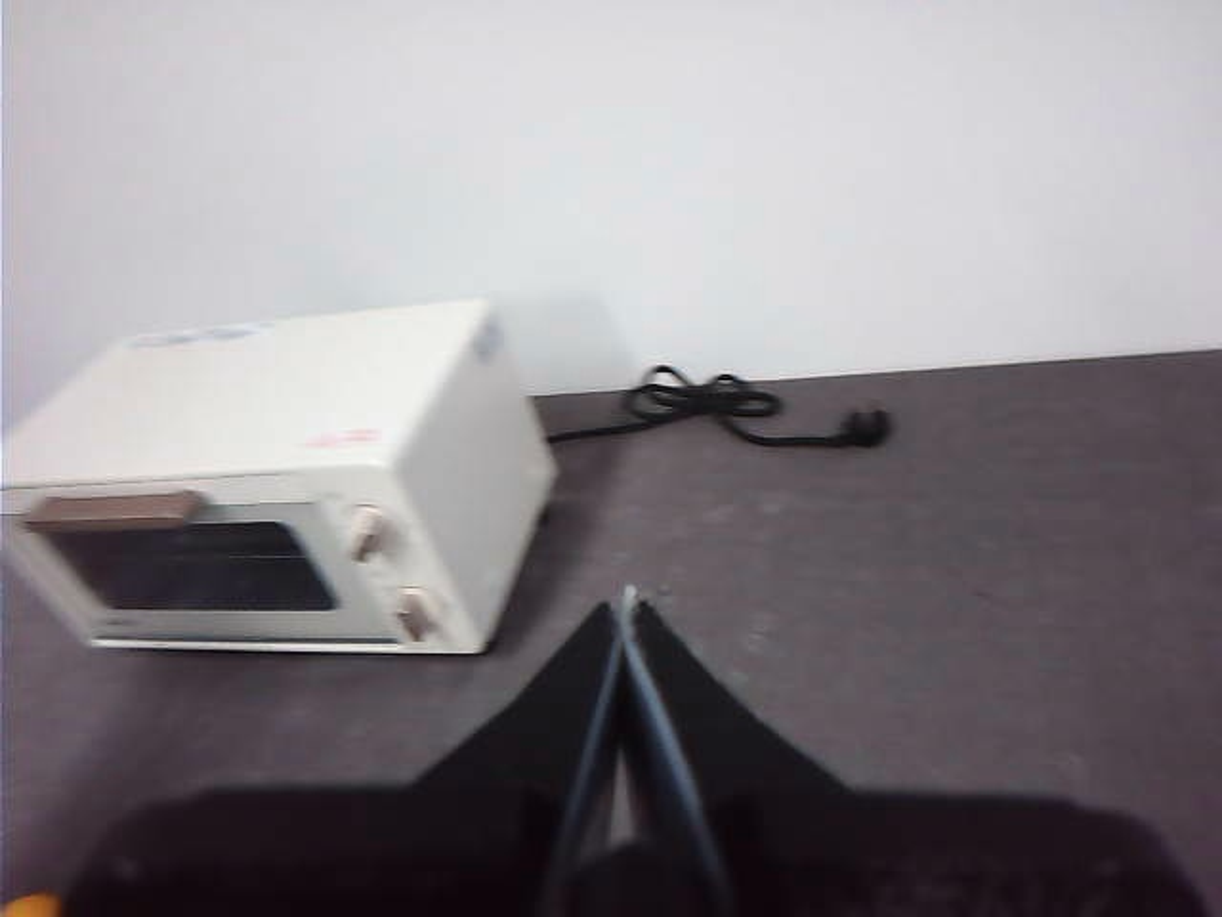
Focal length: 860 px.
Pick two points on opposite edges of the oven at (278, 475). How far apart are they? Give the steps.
Physical size: about 26.0 cm
Opposite edges: (263, 325), (296, 650)
Apparent size = sqrt((296 - 263)^2 + (650 - 325)^2) = 327 px
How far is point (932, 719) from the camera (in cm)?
53.0
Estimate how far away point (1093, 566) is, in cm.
59.3
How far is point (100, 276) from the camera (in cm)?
90.0
